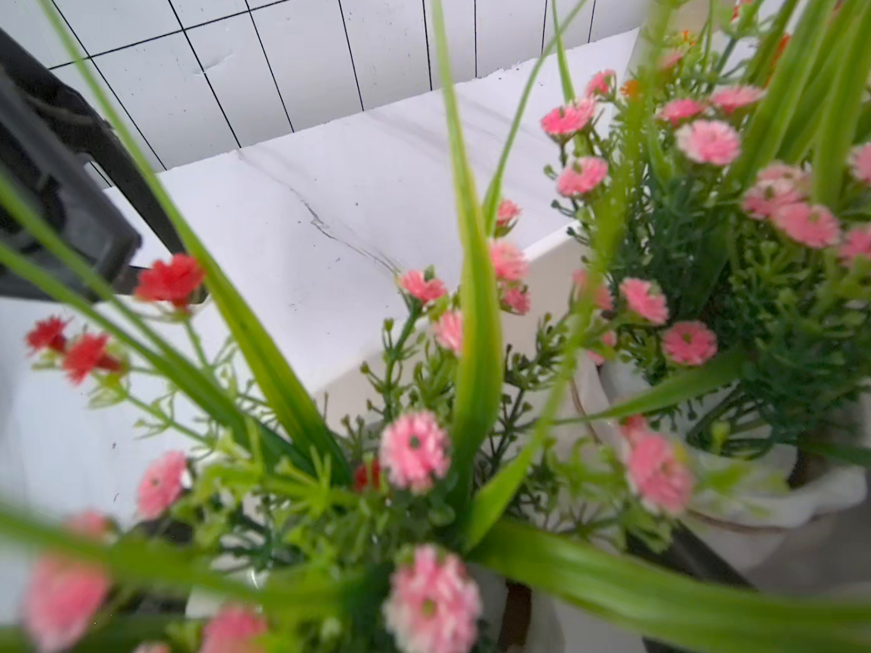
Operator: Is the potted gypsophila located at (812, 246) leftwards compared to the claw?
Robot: no
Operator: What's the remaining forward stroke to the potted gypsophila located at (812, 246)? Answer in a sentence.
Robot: To be level with the potted gypsophila located at (812, 246), the gripper must still advance 1.5cm.
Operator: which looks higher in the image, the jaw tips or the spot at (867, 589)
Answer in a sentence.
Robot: In the image, the jaw tips appear higher than the spot at (867, 589).
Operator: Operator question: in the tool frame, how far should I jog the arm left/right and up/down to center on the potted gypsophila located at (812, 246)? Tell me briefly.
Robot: Move 7.9cm right and 5.5cm up.
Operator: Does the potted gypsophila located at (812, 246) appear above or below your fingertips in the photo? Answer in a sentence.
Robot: The potted gypsophila located at (812, 246) appears above the fingertips in the photo.
